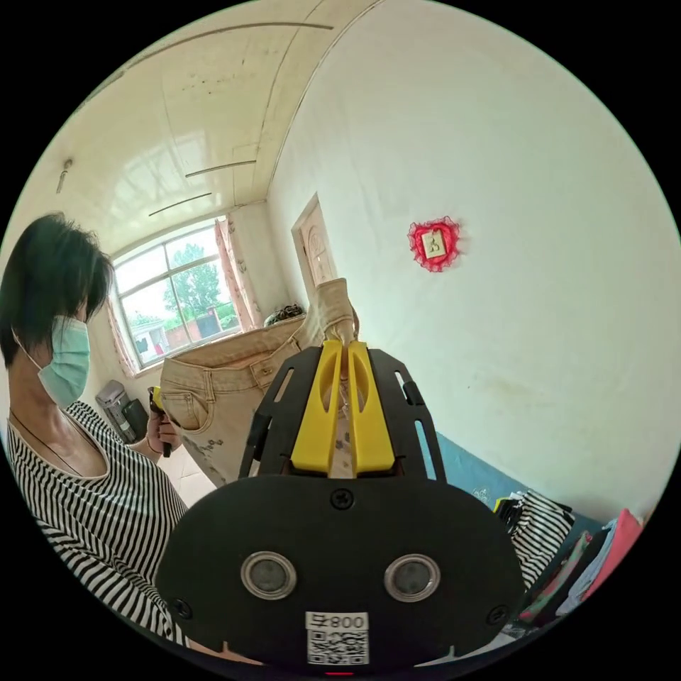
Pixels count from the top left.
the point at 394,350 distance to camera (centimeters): 80.8
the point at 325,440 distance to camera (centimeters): 6.6
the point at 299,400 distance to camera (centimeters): 8.0
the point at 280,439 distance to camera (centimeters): 6.5
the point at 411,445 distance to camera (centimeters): 6.4
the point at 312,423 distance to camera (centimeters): 7.2
